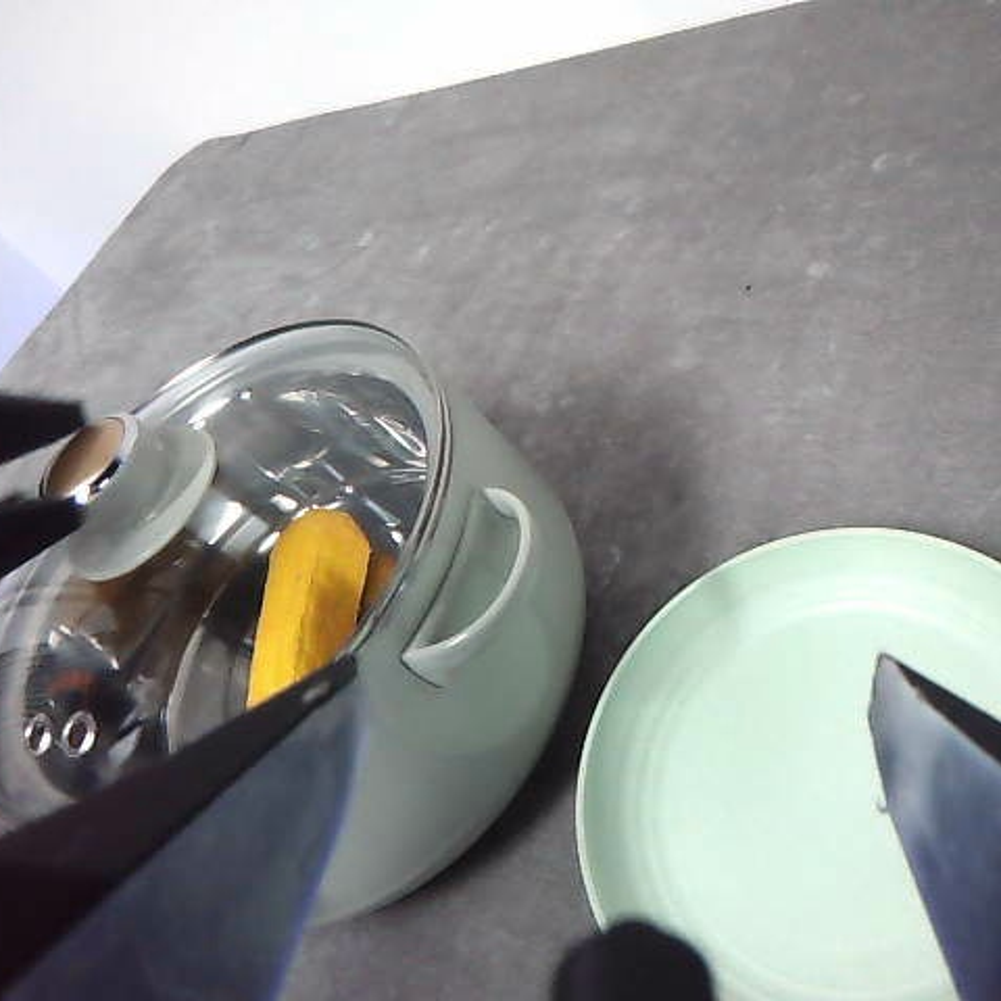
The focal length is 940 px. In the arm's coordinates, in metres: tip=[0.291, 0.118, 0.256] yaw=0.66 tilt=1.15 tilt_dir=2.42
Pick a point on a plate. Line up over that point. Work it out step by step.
Plate: at (735, 828)
Where the gripper would land: below the image
Offset right in the image ≈ -0.045 m
Offset up in the image ≈ 0.079 m
Image right, in the arm's axes = (cos(yaw), sin(yaw)) = (cos(0.66), sin(0.66)) = (0.790, 0.613)
Image up, in the arm's axes = (-sin(yaw), cos(yaw)) = (-0.613, 0.790)
Move = offset right · image right + offset up · image up = -0.045 · (0.790, 0.613) + 0.079 · (-0.613, 0.790) = (-0.084, 0.035) m
Goal = tip + move = (0.291, 0.118) + (-0.084, 0.035) = (0.207, 0.153) m
Distance to move = √((-0.084)² + 0.035²) = 0.091 m
Already lined up (within 0.02 m)? 0.091 ≥ 0.02, so no
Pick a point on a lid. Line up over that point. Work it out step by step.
Lid: at (109, 655)
Where the gripper would land: below the image
Offset right in the image ≈ -0.303 m
Offset up in the image ≈ 0.161 m
Image right, in the arm's axes = (cos(yaw), sin(yaw)) = (cos(0.66), sin(0.66)) = (0.790, 0.613)
Image up, in the arm's axes = (-sin(yaw), cos(yaw)) = (-0.613, 0.790)
Move = offset right · image right + offset up · image up = -0.303 · (0.790, 0.613) + 0.161 · (-0.613, 0.790) = (-0.338, -0.059) m
Goal = tip + move = (0.291, 0.118) + (-0.338, -0.059) = (-0.047, 0.059) m
Distance to move = √((-0.338)² + (-0.059)²) = 0.343 m
Already lined up (within 0.02 m)? 0.343 ≥ 0.02, so no
